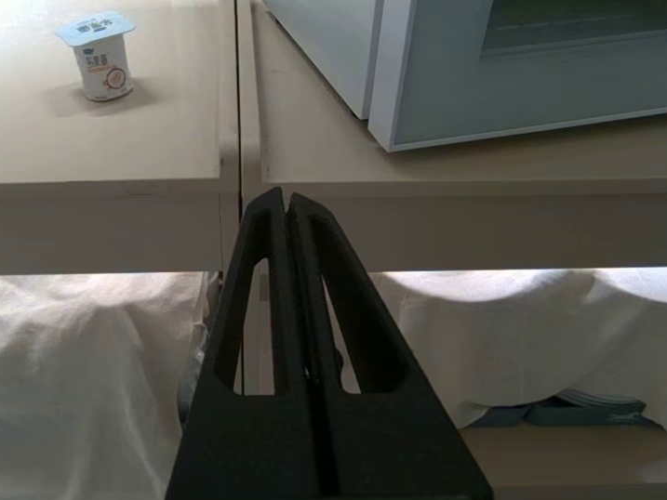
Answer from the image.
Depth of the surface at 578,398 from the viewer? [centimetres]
89.6 centimetres, roughly.
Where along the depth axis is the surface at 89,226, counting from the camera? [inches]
Depth: 18.2 inches.
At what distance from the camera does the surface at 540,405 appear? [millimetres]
Depth: 896 millimetres.
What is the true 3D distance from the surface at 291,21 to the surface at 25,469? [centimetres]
Estimated: 64.8 centimetres.
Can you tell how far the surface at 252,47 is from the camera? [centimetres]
58.8 centimetres.
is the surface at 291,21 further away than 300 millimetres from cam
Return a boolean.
true
